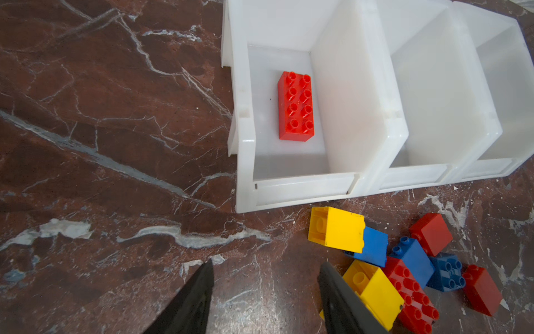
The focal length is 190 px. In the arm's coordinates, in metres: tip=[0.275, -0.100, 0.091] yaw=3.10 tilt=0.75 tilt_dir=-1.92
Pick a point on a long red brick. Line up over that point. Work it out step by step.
Long red brick: at (296, 106)
Spot straight below the gripper: (239, 248)
Error right in the image ≈ 0.049 m
Error up in the image ≈ 0.125 m
Image right, in the arm's axes = (cos(yaw), sin(yaw)) = (cos(3.10), sin(3.10)) = (-0.999, 0.042)
Image up, in the arm's axes = (-sin(yaw), cos(yaw)) = (-0.042, -0.999)
Move = error right × image right + error up × image up = 0.049 × (-0.999, 0.042) + 0.125 × (-0.042, -0.999) = (-0.054, -0.123) m
Goal = tip + move = (0.275, -0.100) + (-0.054, -0.123) = (0.221, -0.223) m
Distance to move = √((-0.054)² + (-0.123)²) = 0.134 m
Lined up before the move (within 0.02 m)? 0.134 ≥ 0.02, so no
